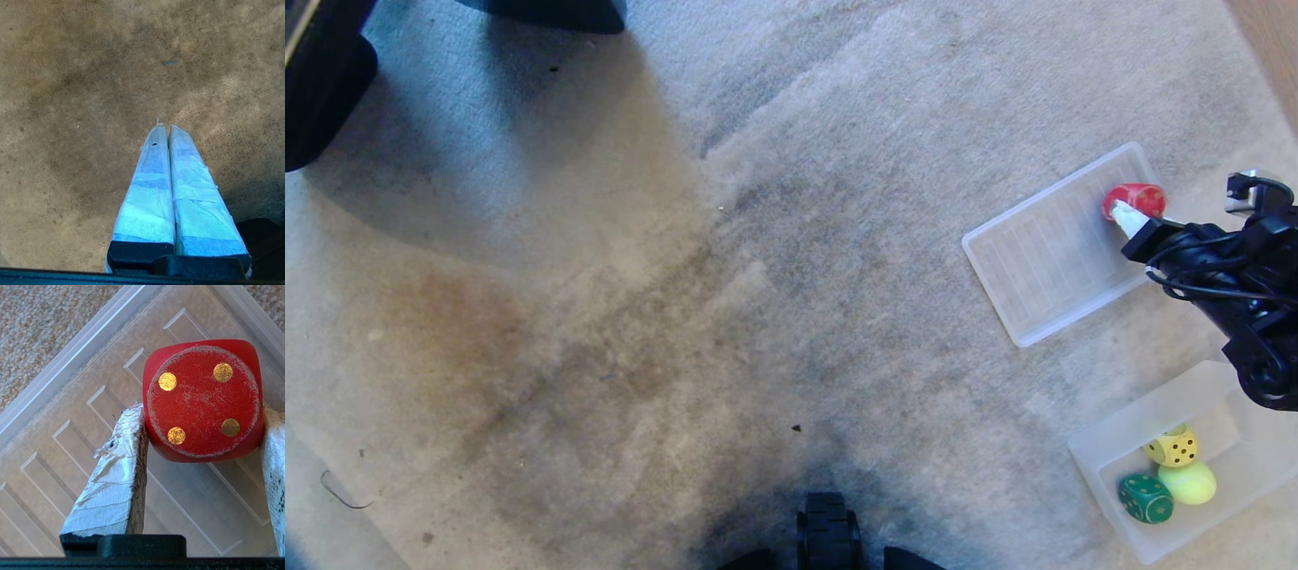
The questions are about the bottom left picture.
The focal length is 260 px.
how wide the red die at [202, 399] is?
about 5.3 centimeters
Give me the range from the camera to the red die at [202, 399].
about 11.1 centimeters
